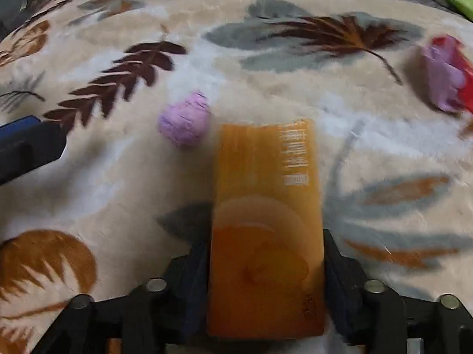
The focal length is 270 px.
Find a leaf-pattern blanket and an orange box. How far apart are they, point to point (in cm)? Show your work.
Leaf-pattern blanket: at (419, 212), depth ≈ 12.6 cm
Orange box: at (266, 225), depth ≈ 10.2 cm
Offset in the image plane ≈ 8.5 cm
Depth offset = 12.6 − 10.2 = 2.4 cm
Total distance = √(offset in the image plane² + depth offset²) = √(8.5² + 2.4²) = 8.8 cm
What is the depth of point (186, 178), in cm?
14.3
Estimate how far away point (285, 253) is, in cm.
9.8
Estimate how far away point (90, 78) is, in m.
0.185
